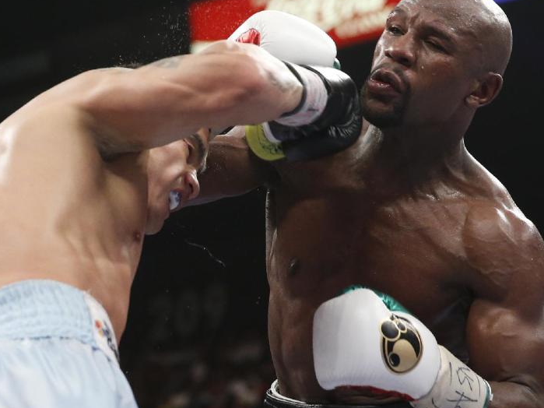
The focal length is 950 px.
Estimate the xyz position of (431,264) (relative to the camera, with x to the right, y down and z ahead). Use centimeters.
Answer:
(39, 15, 237)

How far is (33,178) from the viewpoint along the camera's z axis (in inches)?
63.3

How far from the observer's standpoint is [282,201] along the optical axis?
100 inches

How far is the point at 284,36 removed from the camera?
224 cm

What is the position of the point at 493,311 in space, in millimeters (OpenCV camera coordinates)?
(520, 252, 2254)

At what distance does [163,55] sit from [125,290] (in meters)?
1.66

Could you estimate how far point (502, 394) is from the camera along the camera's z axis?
2.12 meters

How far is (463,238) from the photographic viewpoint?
93.1 inches

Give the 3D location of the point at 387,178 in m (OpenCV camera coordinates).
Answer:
(0.30, -0.06, 2.47)

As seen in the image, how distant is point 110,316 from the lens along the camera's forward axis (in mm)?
1716

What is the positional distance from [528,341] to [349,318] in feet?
1.52

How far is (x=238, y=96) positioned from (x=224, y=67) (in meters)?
0.06

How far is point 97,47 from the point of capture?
6333mm

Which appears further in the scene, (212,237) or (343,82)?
(212,237)

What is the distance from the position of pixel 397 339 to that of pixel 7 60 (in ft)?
18.2

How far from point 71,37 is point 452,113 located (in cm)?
454

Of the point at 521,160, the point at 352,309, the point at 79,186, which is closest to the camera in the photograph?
the point at 79,186

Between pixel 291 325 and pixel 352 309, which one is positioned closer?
pixel 352 309

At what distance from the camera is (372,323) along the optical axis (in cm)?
200

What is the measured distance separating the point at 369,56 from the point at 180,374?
242cm

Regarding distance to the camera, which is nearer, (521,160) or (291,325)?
(291,325)

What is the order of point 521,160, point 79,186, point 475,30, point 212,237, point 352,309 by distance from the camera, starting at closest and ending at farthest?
point 79,186
point 352,309
point 475,30
point 521,160
point 212,237

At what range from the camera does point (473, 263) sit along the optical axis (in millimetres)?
2318
